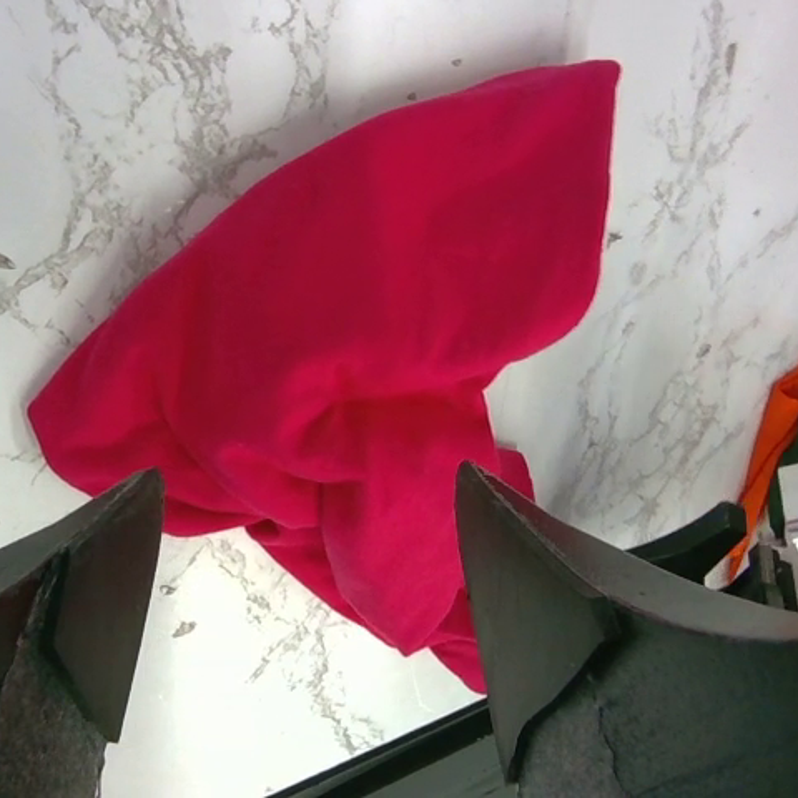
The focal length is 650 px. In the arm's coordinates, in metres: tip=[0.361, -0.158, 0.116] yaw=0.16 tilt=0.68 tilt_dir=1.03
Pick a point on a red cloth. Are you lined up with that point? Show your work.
Red cloth: at (298, 369)
Where the gripper would land if it went straight down: (206, 388)
Gap right in the image ≈ 0.025 m
Gap up in the image ≈ 0.007 m
Image right, in the arm's axes = (cos(yaw), sin(yaw)) = (cos(0.16), sin(0.16)) = (0.987, 0.159)
Image up, in the arm's axes = (-sin(yaw), cos(yaw)) = (-0.159, 0.987)
Move = gap right * image right + gap up * image up = 0.025 * (0.987, 0.159) + 0.007 * (-0.159, 0.987) = (0.024, 0.011) m
Target = tip + move = (0.361, -0.158) + (0.024, 0.011) = (0.385, -0.147) m
Distance to move = sqrt(0.024^2 + 0.011^2) = 0.026 m
Lined up (within 0.02 m)? 0.026 >= 0.02, so no
